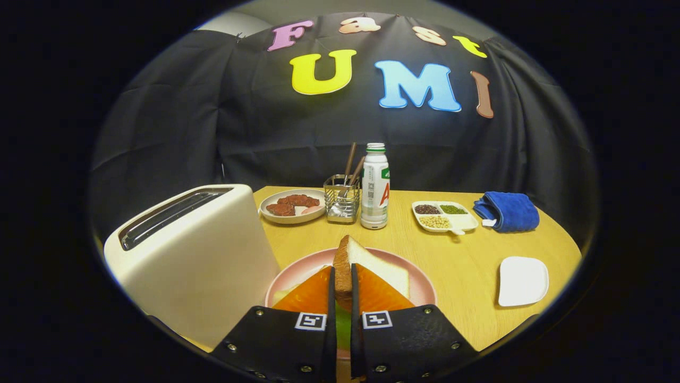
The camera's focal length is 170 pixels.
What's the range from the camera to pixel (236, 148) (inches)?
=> Roughly 30.3in.
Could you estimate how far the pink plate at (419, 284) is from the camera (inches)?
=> It's 7.4in away.
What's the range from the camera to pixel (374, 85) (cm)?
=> It's 58.2cm away.
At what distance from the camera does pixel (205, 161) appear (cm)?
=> Looks like 72.1cm.
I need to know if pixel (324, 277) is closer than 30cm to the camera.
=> yes
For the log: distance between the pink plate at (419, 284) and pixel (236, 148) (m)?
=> They're about 1.001m apart.
